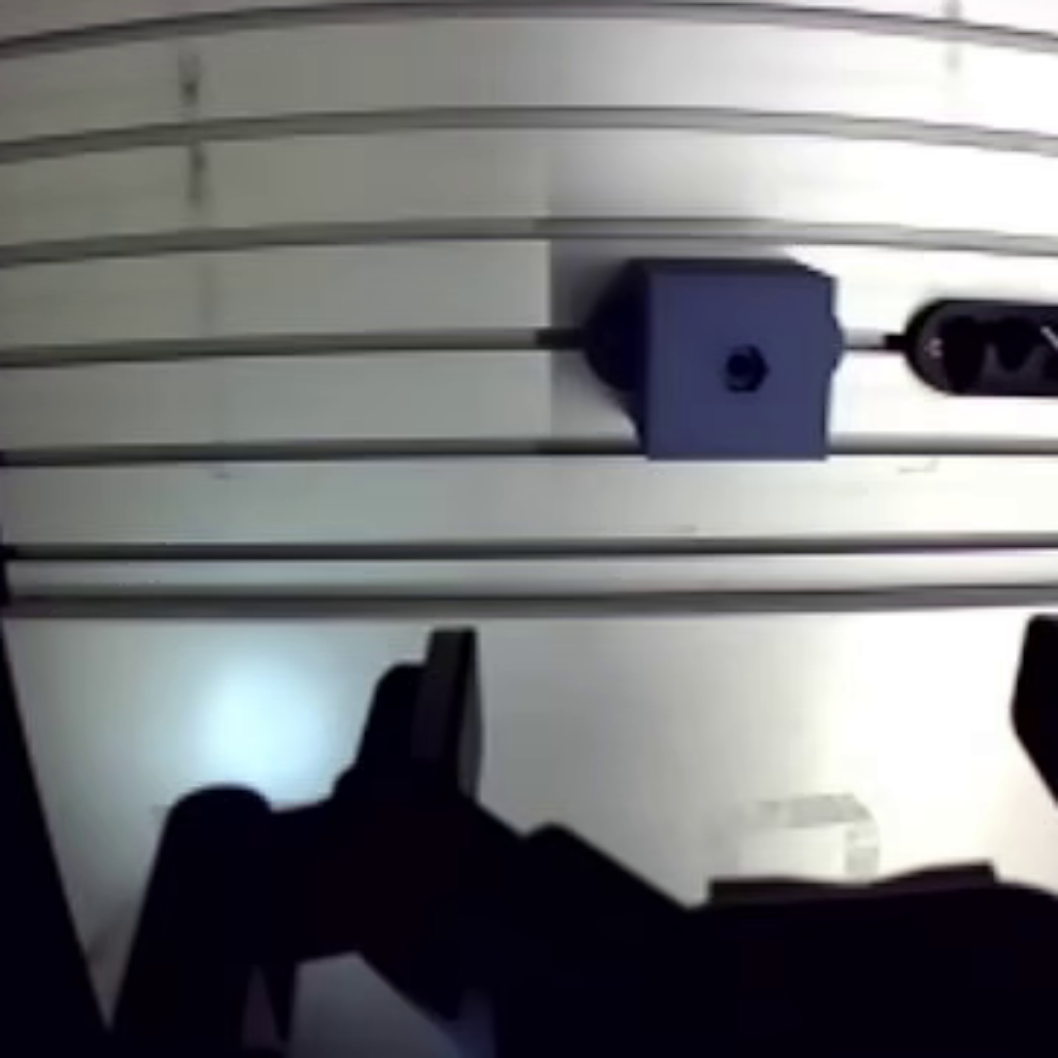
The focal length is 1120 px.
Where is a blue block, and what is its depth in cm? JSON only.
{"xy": [709, 333], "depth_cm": 42.9}
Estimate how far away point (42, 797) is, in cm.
55.3
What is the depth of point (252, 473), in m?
0.513
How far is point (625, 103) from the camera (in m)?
0.463
